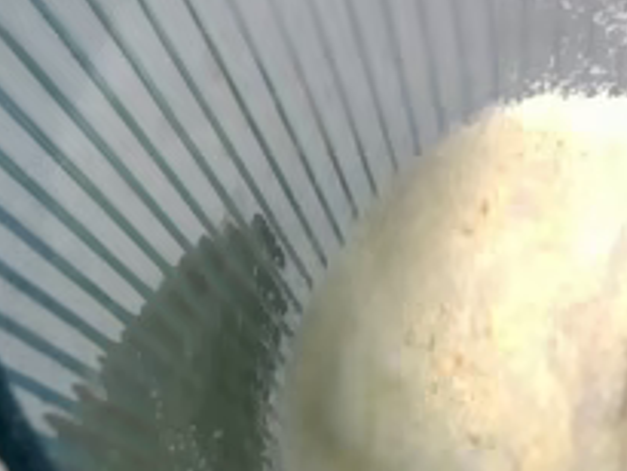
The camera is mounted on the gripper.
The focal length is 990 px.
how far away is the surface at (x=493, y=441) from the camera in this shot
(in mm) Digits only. 122
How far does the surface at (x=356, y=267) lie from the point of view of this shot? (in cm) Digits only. 14.1
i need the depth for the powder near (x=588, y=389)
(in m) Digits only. 0.119
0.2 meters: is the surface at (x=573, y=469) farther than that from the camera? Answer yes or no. no
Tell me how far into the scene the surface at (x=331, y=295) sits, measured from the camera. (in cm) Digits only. 14.0
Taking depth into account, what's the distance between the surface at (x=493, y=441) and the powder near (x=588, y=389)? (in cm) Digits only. 1.4
